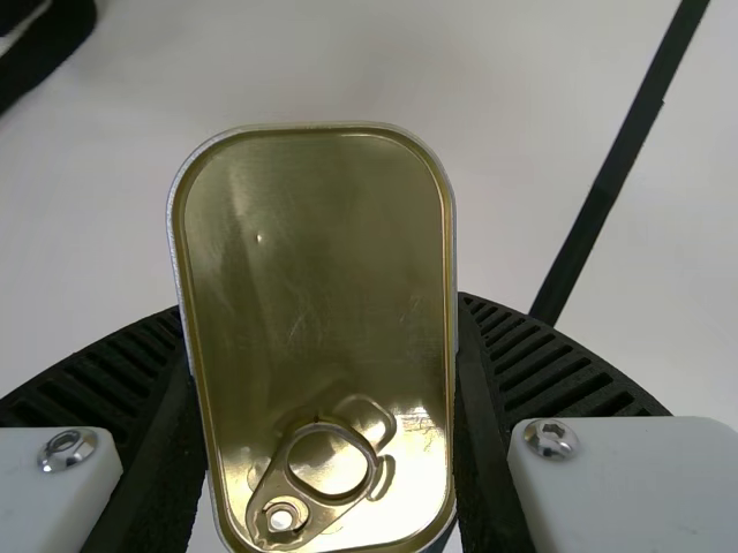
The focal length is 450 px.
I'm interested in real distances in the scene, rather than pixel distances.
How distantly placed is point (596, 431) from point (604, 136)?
274mm

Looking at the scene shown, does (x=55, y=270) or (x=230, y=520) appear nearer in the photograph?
(x=230, y=520)

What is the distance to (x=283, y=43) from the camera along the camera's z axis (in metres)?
0.260

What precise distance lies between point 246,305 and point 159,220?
0.635ft

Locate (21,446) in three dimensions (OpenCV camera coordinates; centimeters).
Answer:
(-4.9, 2.4, 6.3)

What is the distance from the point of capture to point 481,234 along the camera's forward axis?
0.275m

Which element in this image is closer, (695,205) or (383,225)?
(383,225)

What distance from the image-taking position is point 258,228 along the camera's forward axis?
0.086 m

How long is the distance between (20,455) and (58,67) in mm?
260

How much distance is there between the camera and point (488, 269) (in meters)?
0.275

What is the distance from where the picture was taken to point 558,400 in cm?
7.7

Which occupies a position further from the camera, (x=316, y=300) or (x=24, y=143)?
(x=24, y=143)

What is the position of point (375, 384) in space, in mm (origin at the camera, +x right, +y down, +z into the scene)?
(1, 22, 91)

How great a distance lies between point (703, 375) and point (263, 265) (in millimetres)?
326

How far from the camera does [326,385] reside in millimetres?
90

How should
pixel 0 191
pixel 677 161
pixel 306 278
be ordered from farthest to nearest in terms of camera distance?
1. pixel 677 161
2. pixel 0 191
3. pixel 306 278

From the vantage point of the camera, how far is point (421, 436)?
0.304ft

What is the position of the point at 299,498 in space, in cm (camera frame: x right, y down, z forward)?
(-1.4, 4.5, 9.0)

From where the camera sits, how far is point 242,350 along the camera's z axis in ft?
0.288

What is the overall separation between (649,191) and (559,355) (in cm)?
25.7

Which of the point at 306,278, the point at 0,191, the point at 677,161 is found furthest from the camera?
the point at 677,161

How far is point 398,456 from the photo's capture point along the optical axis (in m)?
0.093

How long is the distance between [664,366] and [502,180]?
0.533 feet
